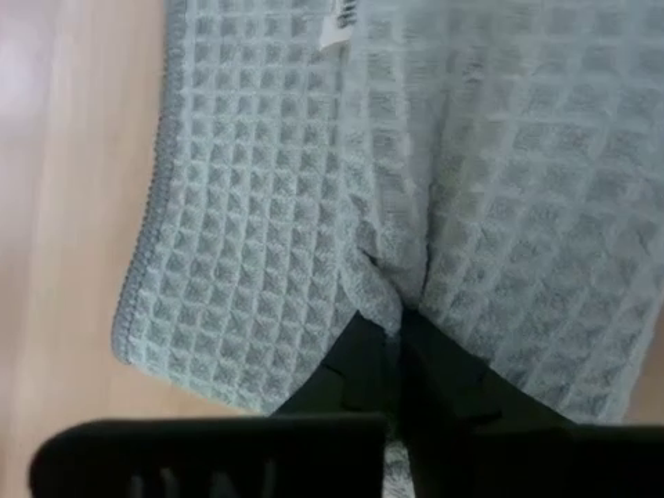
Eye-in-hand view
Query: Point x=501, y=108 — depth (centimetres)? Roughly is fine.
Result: about 9 centimetres
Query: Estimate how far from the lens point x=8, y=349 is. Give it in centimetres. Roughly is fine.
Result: about 17 centimetres
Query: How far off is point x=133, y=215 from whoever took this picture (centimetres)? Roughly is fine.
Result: about 14 centimetres
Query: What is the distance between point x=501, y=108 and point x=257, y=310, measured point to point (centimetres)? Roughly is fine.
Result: about 8 centimetres
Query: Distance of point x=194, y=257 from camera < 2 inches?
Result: nope
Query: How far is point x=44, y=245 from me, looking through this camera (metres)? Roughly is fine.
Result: about 0.15 metres
